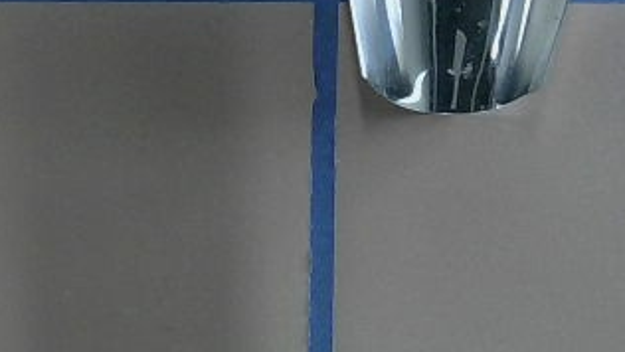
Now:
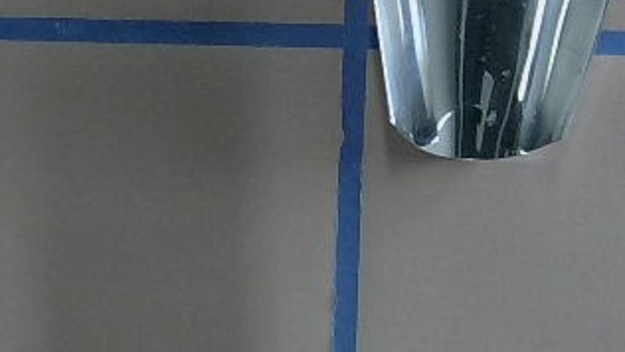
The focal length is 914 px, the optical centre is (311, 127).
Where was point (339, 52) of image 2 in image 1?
[309, 6]
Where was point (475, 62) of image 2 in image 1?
[449, 13]
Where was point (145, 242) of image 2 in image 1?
[115, 206]
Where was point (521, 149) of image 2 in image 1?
[496, 102]
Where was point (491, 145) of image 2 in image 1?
[466, 98]
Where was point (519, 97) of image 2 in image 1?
[494, 48]
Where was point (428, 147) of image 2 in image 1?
[402, 102]
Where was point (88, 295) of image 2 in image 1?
[58, 262]
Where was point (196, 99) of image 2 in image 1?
[164, 59]
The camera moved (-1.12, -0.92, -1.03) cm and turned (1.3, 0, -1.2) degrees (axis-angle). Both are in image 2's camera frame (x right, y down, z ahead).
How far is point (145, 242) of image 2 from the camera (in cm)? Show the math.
In image 1: (115, 206)
Lens distortion: small
Without the rotation = (115, 206) rotated by (-1.3, 0, 1.2) degrees = (113, 223)
Disparity in x = 113 - 145 = -32 px
Pixels from centre = 113 - 311 = -198 px
Depth = (focal length · move right - pixels from centre · move ahead) / disparity = (914 · (-1.12) - (-198) · (-1.03)) / (-32) = (-1023.68 - 203.94) / (-32) = -1227.62 / (-32) = 38.4 cm
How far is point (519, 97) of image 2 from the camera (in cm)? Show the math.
In image 1: (494, 48)
Lens distortion: small
Without the rotation = (494, 48) rotated by (-1.3, 0, 1.2) degrees = (495, 73)
Disparity in x = 495 - 519 = -24 px
Pixels from centre = 495 - 311 = 184 px
Depth = (focal length · move right - pixels from centre · move ahead) / disparity = (914 · (-1.12) - 184 · (-1.03)) / (-24) = (-1023.68 - (-189.52)) / (-24) = -834.16 / (-24) = 34.8 cm
